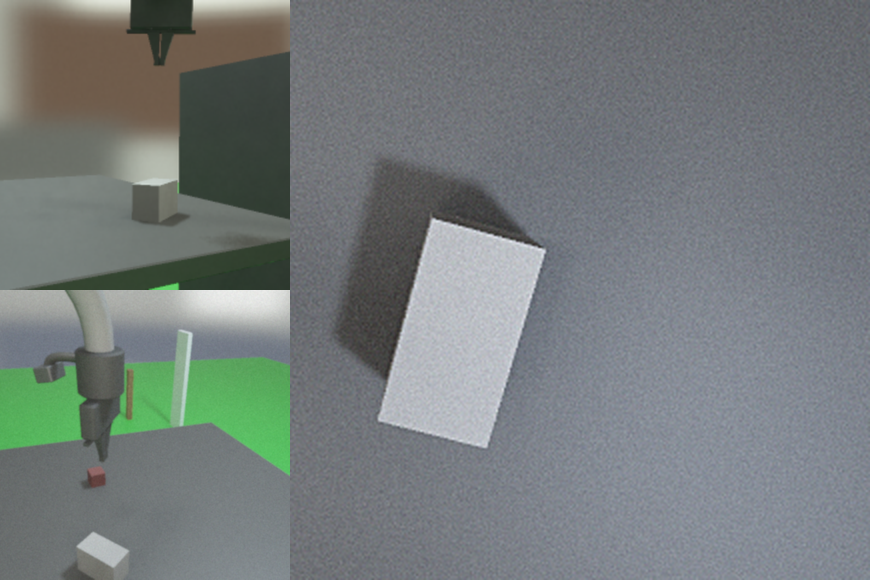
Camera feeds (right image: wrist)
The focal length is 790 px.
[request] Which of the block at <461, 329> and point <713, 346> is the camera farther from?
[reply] Point <713, 346>.
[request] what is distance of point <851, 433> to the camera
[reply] 44 cm.
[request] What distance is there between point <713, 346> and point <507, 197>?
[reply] 13 cm.
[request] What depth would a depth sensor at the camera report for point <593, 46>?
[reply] 38 cm.
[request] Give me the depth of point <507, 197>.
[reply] 38 cm.
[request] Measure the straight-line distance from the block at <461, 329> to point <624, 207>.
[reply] 11 cm.
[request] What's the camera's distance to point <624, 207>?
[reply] 40 cm.
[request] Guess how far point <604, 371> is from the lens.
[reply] 41 cm.
